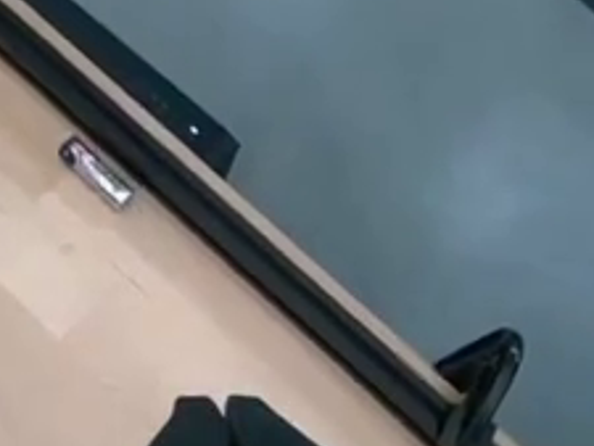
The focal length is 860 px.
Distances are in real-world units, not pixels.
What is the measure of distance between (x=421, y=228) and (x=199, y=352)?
44.20 inches

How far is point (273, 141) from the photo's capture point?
1548 mm

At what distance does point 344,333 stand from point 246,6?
1246 mm

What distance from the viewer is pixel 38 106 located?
499 millimetres

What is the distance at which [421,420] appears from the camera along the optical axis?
1.582 feet

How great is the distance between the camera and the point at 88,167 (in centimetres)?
48.9

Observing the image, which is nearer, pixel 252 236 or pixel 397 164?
pixel 252 236

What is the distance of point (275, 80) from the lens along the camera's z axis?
1597 mm

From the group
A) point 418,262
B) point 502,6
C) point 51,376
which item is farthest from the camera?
point 502,6

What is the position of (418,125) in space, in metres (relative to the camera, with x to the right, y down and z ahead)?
(0.210, -0.173, 1.641)

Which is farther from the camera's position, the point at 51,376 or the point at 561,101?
the point at 561,101

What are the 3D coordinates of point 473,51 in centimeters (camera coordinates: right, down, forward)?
(32.0, -31.9, 173.7)

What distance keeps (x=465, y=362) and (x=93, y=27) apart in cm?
59.9

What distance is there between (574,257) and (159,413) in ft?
4.252

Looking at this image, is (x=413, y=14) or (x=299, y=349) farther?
(x=413, y=14)

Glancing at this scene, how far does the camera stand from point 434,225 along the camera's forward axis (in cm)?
157.2

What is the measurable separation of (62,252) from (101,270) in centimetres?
2.5

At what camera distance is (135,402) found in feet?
1.481

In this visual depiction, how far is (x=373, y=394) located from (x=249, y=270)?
0.098 m

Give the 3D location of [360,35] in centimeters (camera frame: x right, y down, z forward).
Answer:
(10.8, -34.6, 168.3)

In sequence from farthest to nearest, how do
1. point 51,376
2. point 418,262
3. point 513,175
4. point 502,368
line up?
1. point 513,175
2. point 418,262
3. point 502,368
4. point 51,376

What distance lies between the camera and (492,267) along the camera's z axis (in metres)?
1.571

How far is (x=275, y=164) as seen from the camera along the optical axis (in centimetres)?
153.0
